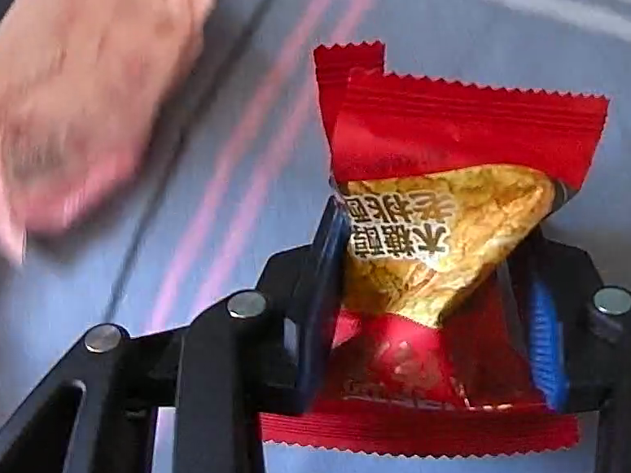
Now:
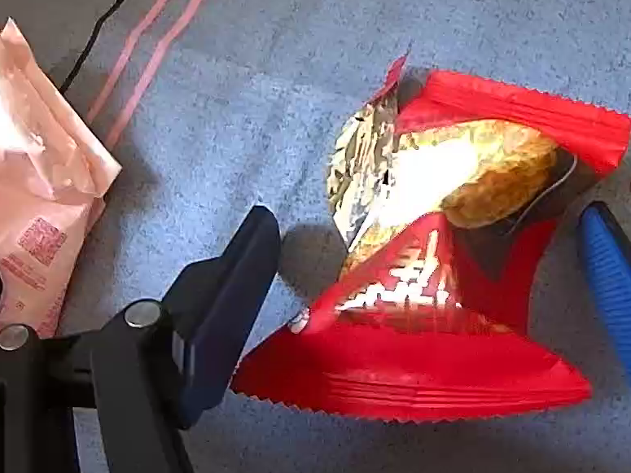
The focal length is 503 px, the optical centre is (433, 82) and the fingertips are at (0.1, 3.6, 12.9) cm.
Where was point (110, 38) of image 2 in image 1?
[201, 148]
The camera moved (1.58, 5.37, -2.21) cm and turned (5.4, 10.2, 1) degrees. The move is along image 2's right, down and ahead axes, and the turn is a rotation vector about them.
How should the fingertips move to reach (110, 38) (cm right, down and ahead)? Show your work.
Match in image 1: (201, 148)
Lens distortion: too large to triangulate
Depth by eye ~ 15.4 cm
Right of the camera ~ -11.7 cm
Down from the camera ~ -1.6 cm
Offset = (right, down, depth) - fingertips = (-11.7, -1.6, 15.4) - (0.1, 3.6, 12.9) = (-11.8, -5.2, 2.5) cm
Would the fingertips close on that exact spot? no
